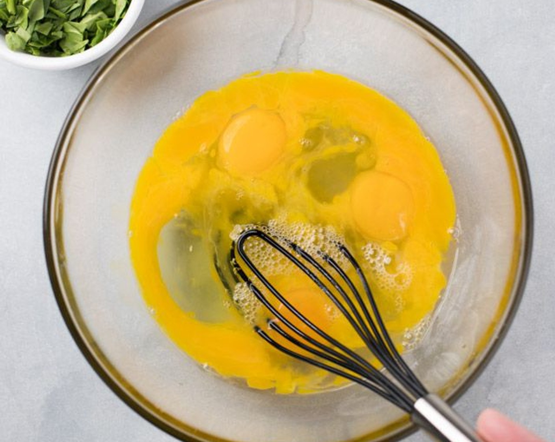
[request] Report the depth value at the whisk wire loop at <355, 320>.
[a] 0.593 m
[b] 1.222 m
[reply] a
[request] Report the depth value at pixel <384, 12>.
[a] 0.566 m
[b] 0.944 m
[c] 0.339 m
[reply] a
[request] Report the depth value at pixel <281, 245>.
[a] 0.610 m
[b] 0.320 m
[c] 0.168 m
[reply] a
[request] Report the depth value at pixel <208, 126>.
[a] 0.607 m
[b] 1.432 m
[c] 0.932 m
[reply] a
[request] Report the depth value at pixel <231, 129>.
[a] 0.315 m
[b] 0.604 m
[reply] b
